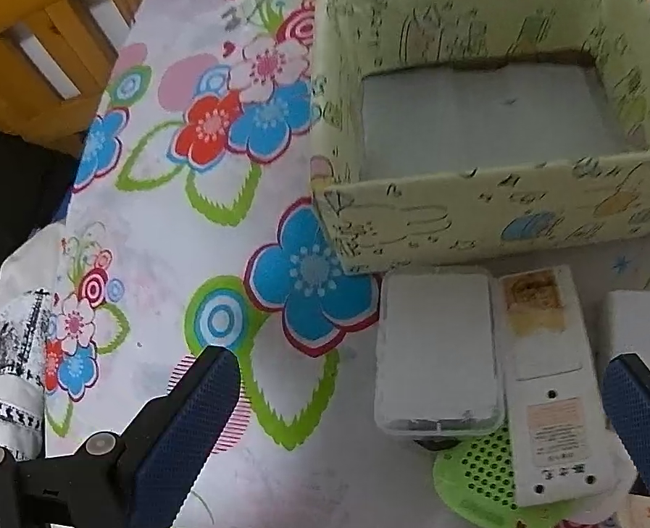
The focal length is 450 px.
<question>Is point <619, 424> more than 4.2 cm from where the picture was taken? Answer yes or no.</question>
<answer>Yes</answer>
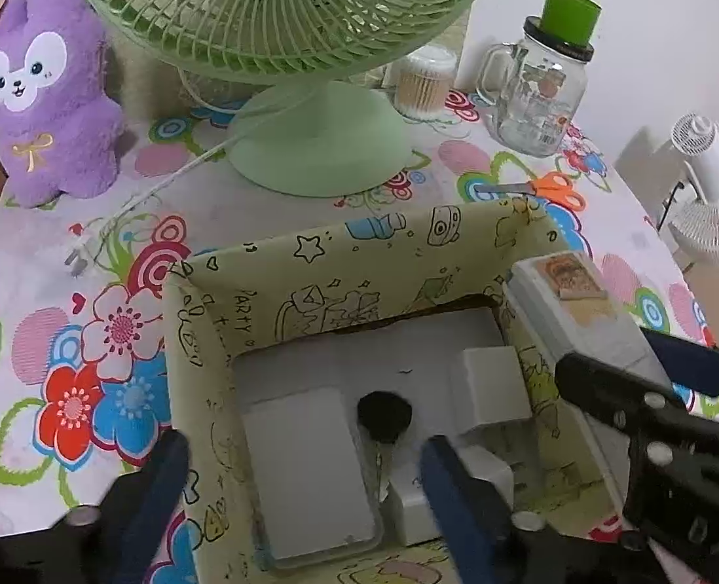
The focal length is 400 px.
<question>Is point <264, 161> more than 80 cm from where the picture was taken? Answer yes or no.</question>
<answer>No</answer>
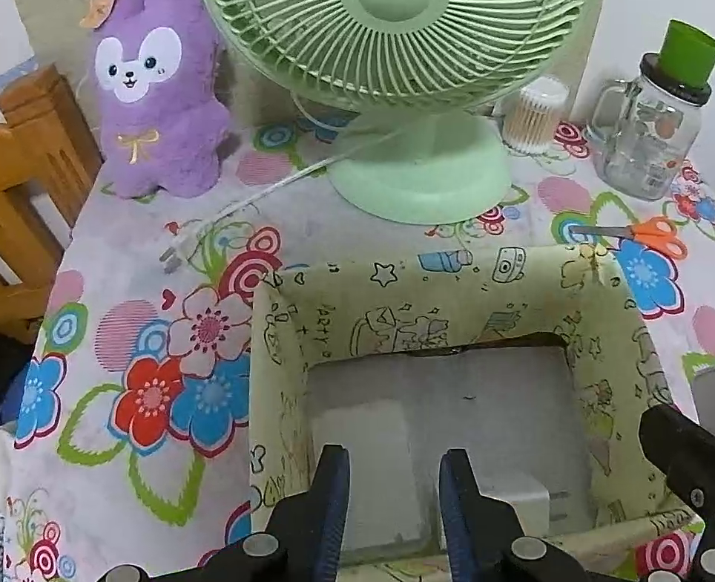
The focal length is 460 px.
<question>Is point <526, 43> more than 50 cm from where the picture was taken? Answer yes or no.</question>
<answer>No</answer>
